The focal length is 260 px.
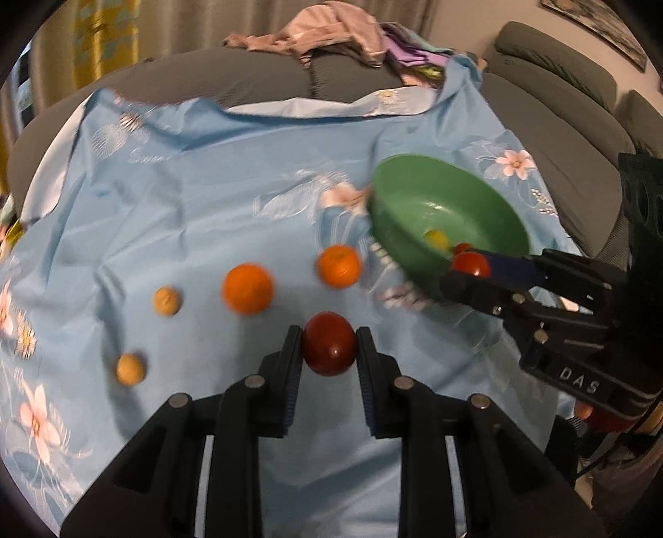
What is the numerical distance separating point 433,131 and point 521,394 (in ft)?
2.107

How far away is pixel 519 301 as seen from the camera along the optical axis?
95mm

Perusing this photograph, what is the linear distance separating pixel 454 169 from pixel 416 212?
0.089 metres

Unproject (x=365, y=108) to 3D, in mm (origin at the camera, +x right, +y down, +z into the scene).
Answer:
(77, -376, 498)

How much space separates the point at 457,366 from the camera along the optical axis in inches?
7.84

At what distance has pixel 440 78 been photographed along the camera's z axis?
512mm

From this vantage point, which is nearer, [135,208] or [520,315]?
[520,315]

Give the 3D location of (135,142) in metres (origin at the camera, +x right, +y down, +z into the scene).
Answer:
(-0.370, -0.242, 0.323)

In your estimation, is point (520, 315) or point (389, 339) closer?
point (520, 315)

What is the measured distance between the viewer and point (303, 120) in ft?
1.591

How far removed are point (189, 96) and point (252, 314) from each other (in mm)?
438

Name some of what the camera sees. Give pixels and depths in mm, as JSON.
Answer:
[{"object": "dark red round tomato", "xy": [330, 344], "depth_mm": 104}, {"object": "light blue floral cloth", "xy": [207, 199], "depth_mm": 292}, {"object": "grey sofa", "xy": [257, 70], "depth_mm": 395}]

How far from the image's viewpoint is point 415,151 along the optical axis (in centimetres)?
51.4

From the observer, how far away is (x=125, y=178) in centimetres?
30.3

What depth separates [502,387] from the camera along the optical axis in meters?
0.192

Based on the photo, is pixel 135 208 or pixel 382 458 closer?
pixel 382 458

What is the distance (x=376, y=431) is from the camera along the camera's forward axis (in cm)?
6.5

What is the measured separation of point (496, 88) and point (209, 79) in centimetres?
85.7
